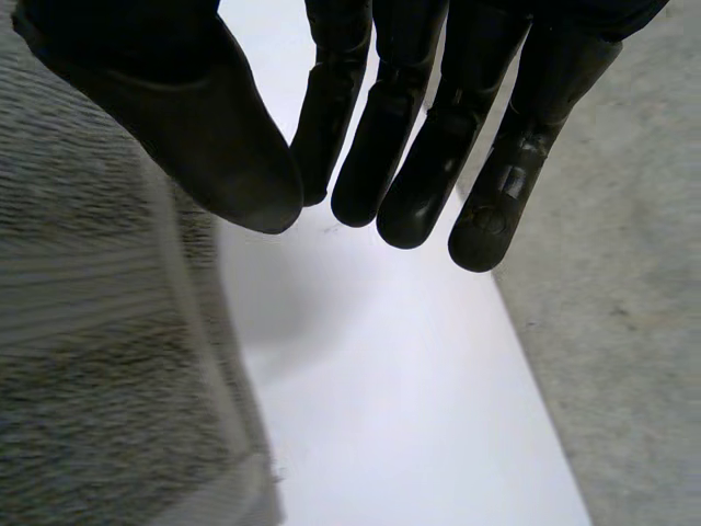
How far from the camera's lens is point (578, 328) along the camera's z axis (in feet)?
1.503

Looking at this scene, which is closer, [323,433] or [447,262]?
[323,433]

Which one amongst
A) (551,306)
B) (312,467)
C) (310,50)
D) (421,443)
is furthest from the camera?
(551,306)

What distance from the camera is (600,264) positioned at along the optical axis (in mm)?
442

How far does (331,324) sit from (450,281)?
7.02 inches

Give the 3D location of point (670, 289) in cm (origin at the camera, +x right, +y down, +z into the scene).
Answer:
(31.2, 2.9, 41.1)

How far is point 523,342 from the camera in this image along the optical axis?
1.614 ft

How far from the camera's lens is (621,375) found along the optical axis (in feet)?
1.442

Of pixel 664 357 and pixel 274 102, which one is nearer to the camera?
pixel 274 102

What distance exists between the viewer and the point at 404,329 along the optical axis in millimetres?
351

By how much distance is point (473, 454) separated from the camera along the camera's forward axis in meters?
0.361

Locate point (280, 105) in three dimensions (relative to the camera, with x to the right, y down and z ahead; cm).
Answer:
(-5.2, -12.2, 34.2)

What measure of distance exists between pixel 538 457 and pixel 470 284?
187mm

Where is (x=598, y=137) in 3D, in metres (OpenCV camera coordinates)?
(0.255, -0.123, 0.433)

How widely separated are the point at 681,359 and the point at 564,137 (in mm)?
246

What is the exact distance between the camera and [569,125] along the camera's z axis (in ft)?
1.468

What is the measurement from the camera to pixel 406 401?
325 millimetres

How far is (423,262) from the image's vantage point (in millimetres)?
403

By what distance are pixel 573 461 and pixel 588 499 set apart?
0.136 ft

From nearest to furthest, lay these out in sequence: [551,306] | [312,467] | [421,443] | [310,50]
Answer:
[312,467] < [421,443] < [310,50] < [551,306]

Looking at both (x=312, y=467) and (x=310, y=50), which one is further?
(x=310, y=50)

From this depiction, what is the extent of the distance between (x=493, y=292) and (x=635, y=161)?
19.1 cm

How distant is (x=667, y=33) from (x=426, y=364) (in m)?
0.377
